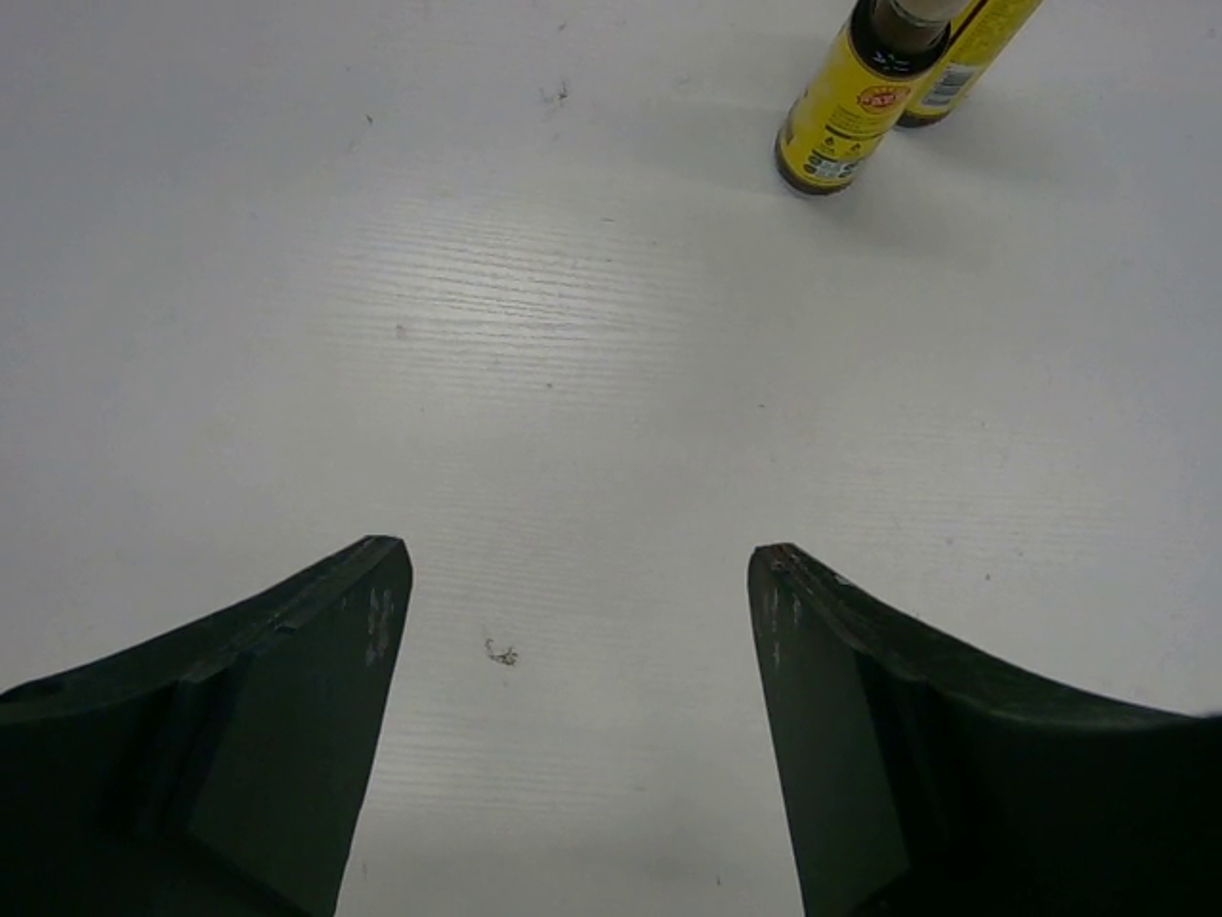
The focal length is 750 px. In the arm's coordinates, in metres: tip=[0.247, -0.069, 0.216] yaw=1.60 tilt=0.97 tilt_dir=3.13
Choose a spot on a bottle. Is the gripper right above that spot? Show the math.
Bottle: pixel (888, 46)
Going straight down, the gripper lands at: (567, 546)
Offset right in the image ≈ 0.110 m
Offset up in the image ≈ 0.176 m
Image right, in the arm's axes = (cos(yaw), sin(yaw)) = (cos(1.60), sin(1.60)) = (-0.029, 1.000)
Image up, in the arm's axes = (-sin(yaw), cos(yaw)) = (-1.000, -0.029)
Move = offset right × image right + offset up × image up = 0.110 × (-0.029, 1.000) + 0.176 × (-1.000, -0.029) = (-0.179, 0.105) m
Goal = tip + move = (0.247, -0.069) + (-0.179, 0.105) = (0.068, 0.036) m
Length of the move = √((-0.179)² + 0.105²) = 0.208 m
Lined up (within 0.02 m)? 0.208 ≥ 0.02, so no
